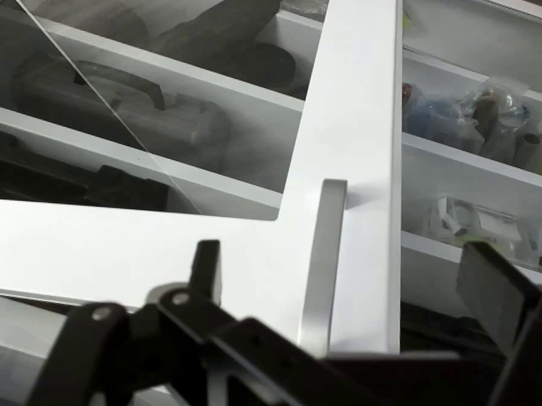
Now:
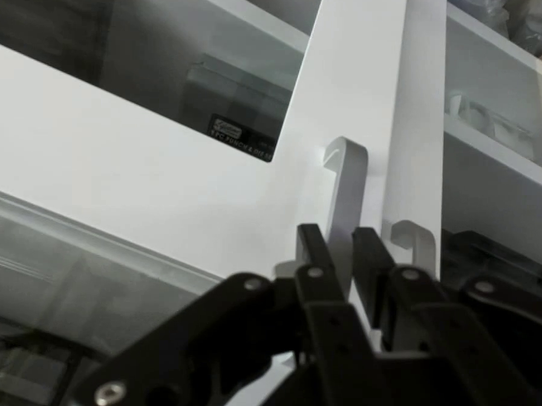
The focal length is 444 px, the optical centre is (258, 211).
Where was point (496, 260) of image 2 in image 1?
hidden
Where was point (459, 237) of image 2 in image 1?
[457, 321]
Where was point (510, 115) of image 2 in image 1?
[492, 206]
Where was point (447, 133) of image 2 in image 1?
[420, 250]
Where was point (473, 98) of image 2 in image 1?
[458, 197]
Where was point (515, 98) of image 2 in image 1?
[492, 193]
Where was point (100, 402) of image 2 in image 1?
on the gripper
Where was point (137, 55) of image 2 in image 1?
hidden
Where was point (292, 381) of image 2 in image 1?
on the gripper
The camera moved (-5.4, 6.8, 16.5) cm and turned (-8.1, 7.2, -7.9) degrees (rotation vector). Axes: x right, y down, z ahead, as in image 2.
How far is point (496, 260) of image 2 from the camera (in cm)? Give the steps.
Same point in image 1: hidden, so can't triangulate
Depth ≈ 53.4 cm
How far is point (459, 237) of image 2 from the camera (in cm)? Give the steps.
Same point in image 1: (457, 321)
Lens distortion: small
Corrected for the turn = (457, 321) rotated by (8.1, -7.2, 7.9) degrees = (378, 274)
Parallax in x = 378 - 459 = -81 px
Pixels from centre = 378 - 258 = 120 px
Depth = (focal length × move right - pixels from centre × move ahead) / parallax = (444 × (-5.4) - 120 × 16.5) / (-81) = (-2397.6 - 1980) / (-81) = -4377.6 / (-81) = 54.0 cm
